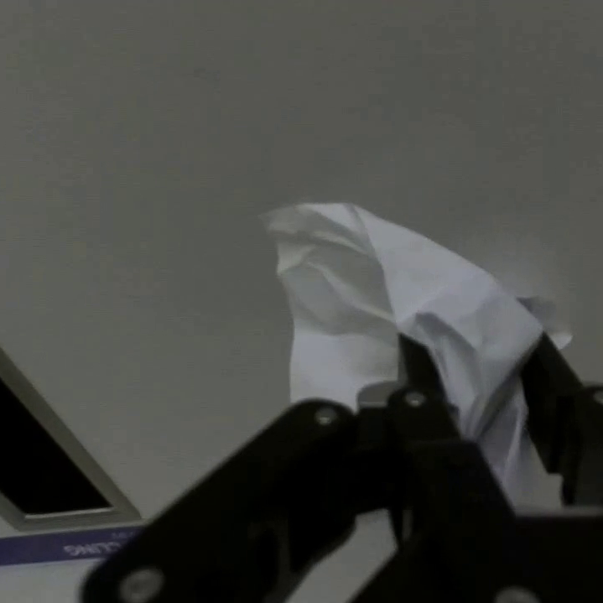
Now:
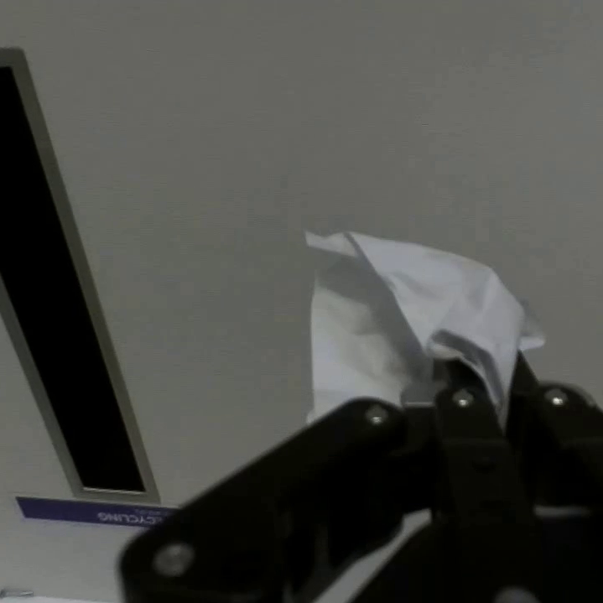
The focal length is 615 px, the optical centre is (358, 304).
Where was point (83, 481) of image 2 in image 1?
[23, 510]
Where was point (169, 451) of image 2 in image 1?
[121, 441]
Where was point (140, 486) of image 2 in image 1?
[102, 502]
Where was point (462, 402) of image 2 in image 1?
on the gripper
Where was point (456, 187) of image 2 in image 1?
out of view
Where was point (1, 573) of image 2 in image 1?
out of view
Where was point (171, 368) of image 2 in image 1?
[57, 295]
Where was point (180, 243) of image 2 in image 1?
out of view
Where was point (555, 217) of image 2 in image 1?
out of view
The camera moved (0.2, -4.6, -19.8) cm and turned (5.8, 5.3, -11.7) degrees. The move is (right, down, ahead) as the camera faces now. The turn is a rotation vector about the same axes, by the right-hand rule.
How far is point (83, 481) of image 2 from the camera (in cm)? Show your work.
In image 1: (23, 510)
Lens distortion: small
Without the rotation = (23, 510) rotated by (-5.8, -5.3, 11.7) degrees = (-115, 510)
Shift in x = -115 - 83 = -198 px
Pixels from centre = -115 - 358 = -473 px
Depth = (focal length · move right - pixels from centre · move ahead) / shift = (615 · 0.2 - (-473) · (-19.8)) / (-198) = (123 - 9365.4) / (-198) = -9242.4 / (-198) = 46.7 cm
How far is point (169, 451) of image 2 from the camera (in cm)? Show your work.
In image 1: (121, 441)
Lens distortion: small
Without the rotation = (121, 441) rotated by (-5.8, -5.3, 11.7) degrees = (15, 454)
Shift in x = 15 - 169 = -154 px
Pixels from centre = 15 - 358 = -343 px
Depth = (focal length · move right - pixels from centre · move ahead) / shift = (615 · 0.2 - (-343) · (-19.8)) / (-154) = (123 - 6791.4) / (-154) = -6668.4 / (-154) = 43.3 cm
